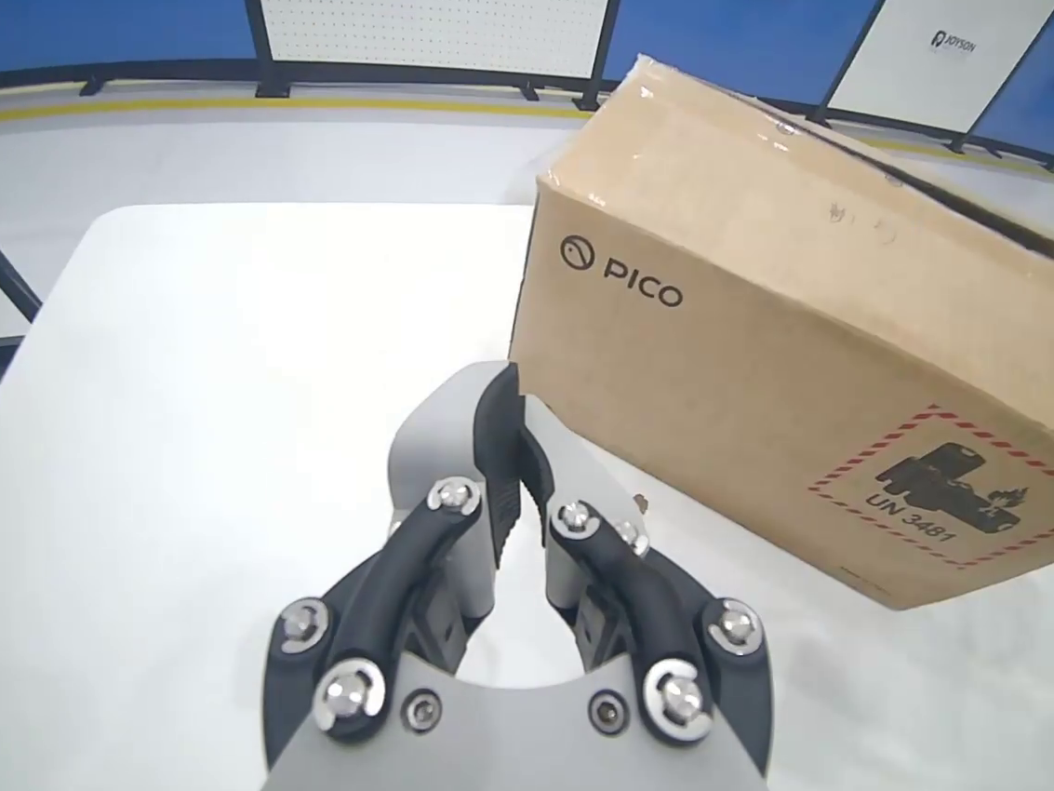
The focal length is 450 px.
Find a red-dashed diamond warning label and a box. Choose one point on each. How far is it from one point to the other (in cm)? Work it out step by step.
Red-dashed diamond warning label: at (945, 485), depth ≈ 20.1 cm
Box: at (833, 348), depth ≈ 18.6 cm
Difference in the image plane ≈ 9.4 cm
Depth difference = 20.1 - 18.6 = 1.5 cm
Straight-line distance = √(difference in the image plane² + depth difference²) = √(9.4² + 1.5²) = 9.5 cm
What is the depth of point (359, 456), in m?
0.293
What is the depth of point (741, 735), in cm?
6.1
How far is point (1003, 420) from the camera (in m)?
0.168
